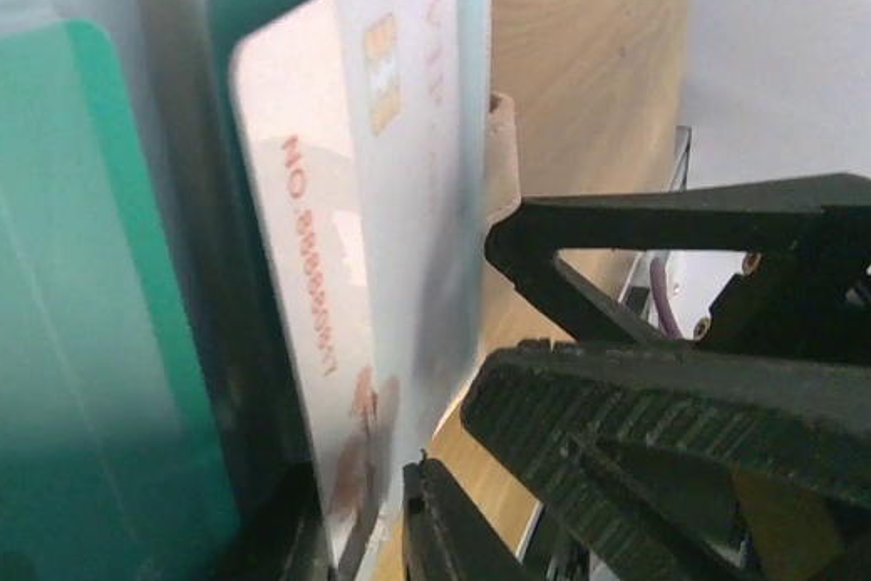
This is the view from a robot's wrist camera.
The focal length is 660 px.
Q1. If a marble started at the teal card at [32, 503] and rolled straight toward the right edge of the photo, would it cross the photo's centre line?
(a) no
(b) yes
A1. b

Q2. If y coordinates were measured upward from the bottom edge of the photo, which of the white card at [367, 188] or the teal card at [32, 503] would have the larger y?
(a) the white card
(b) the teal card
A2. a

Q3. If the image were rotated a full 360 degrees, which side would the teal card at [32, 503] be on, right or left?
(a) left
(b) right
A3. a

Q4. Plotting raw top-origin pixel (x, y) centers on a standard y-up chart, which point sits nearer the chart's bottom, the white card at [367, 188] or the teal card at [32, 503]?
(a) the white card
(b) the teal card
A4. a

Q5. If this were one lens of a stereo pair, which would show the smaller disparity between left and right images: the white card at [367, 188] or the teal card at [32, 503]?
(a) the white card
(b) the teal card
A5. a

